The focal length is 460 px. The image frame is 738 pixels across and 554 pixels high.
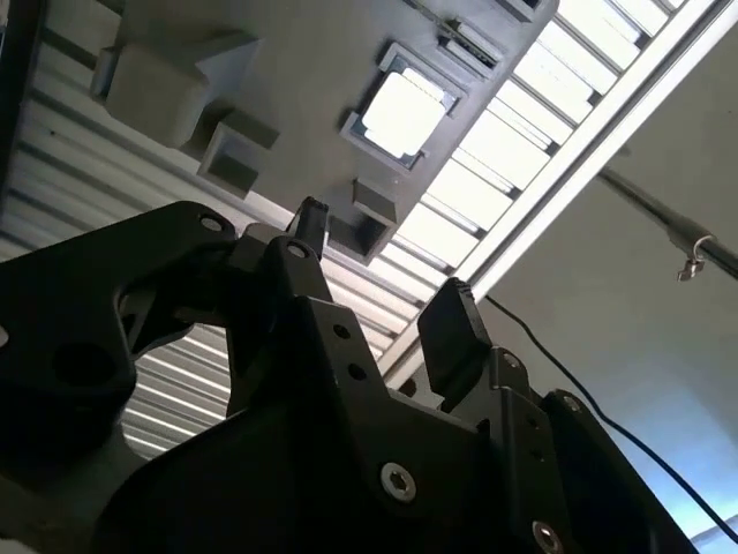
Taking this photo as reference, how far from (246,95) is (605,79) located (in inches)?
9.25

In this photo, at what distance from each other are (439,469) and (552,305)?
1.472 meters

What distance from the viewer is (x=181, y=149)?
0.312 m

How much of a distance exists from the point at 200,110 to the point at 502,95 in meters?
0.206

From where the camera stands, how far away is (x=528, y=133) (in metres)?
0.315

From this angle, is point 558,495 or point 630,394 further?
point 630,394

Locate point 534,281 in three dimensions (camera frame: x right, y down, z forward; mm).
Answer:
(505, 15, 1384)

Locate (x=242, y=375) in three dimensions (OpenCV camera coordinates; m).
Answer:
(-0.027, 0.021, 0.097)

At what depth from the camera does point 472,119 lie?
0.302 metres

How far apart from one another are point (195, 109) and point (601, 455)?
0.170m

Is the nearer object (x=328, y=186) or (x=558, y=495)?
(x=558, y=495)

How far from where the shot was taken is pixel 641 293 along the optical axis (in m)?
1.407

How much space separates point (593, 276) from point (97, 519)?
59.09 inches

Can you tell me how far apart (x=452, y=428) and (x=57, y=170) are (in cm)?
35.1

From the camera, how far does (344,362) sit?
3.09 inches

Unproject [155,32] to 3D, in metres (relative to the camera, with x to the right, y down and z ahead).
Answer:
(-0.129, -0.147, 0.273)

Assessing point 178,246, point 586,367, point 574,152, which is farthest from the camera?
point 586,367

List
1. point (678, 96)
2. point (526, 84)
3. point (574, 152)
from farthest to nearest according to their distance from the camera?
point (678, 96) > point (574, 152) > point (526, 84)

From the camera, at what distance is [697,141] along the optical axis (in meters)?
1.145

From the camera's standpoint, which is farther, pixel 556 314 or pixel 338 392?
pixel 556 314

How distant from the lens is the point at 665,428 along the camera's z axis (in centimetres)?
175.7

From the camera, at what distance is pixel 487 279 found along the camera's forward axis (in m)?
0.373

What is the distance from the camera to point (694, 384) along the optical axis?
1633 millimetres
